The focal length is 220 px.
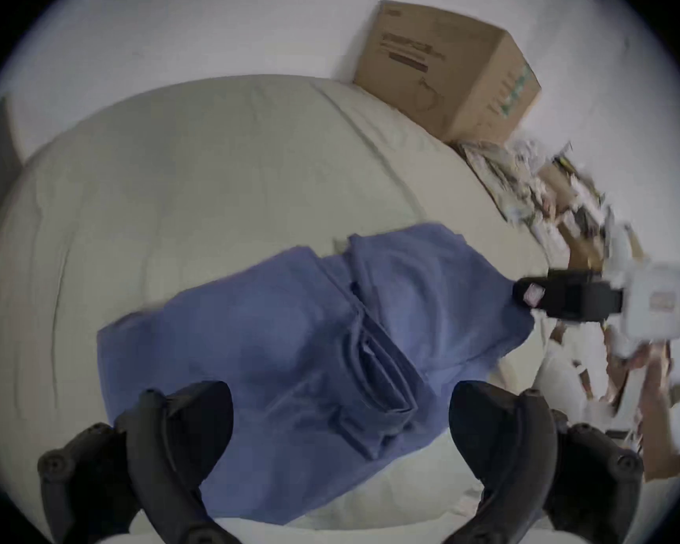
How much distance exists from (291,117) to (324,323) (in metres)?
0.40

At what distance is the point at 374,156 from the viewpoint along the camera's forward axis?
35.5 cm

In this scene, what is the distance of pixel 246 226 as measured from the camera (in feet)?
0.67

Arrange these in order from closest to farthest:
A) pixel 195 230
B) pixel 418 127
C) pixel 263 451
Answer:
pixel 263 451 → pixel 195 230 → pixel 418 127

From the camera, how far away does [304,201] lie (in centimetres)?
24.3

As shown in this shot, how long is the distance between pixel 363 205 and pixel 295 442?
0.26 metres

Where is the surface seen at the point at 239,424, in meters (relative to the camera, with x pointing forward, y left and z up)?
(0.123, 0.071, -0.106)

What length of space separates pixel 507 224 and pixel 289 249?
51.0 cm

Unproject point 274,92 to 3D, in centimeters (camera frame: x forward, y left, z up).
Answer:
(44.3, 16.8, 46.5)

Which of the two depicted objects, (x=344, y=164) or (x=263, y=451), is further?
(x=344, y=164)

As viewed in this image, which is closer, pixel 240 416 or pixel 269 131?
pixel 240 416

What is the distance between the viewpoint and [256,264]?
185 mm

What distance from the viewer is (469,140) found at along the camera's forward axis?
1.985ft

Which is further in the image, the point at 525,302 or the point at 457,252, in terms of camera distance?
the point at 457,252

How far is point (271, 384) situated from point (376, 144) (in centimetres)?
43.1

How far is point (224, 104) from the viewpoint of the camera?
0.34 meters

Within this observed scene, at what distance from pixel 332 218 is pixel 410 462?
252 mm

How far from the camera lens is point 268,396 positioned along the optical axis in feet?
0.45

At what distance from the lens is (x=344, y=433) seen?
0.445 ft

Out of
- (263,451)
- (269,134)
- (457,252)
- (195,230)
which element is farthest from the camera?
(269,134)

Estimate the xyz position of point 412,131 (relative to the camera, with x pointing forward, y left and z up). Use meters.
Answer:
(0.533, -0.203, 0.396)

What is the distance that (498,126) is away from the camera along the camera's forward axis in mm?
660

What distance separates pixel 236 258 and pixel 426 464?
0.25 meters
